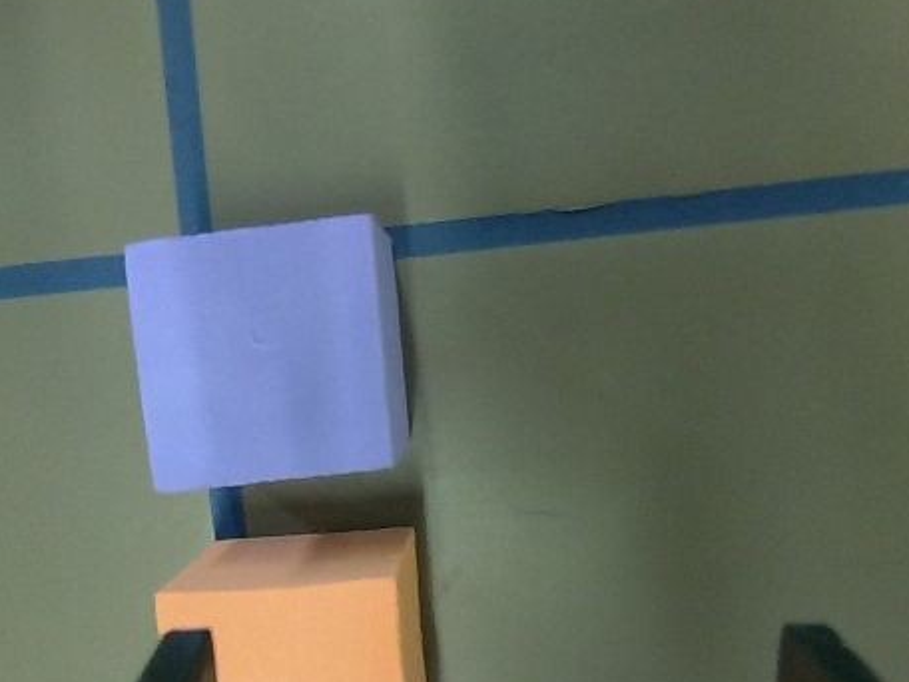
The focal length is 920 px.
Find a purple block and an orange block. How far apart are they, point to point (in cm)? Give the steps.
Purple block: at (268, 349), depth ~ 24.4 cm
Orange block: at (313, 615), depth ~ 24.8 cm
Offset in the image plane ~ 7.2 cm
Depth offset = 24.8 - 24.4 = 0.4 cm
Straight-line distance = sqrt(offset in the image plane**2 + depth offset**2) = sqrt(7.2**2 + 0.4**2) = 7.2 cm
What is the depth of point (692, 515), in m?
0.293
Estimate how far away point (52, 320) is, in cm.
30.2
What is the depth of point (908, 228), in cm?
28.1
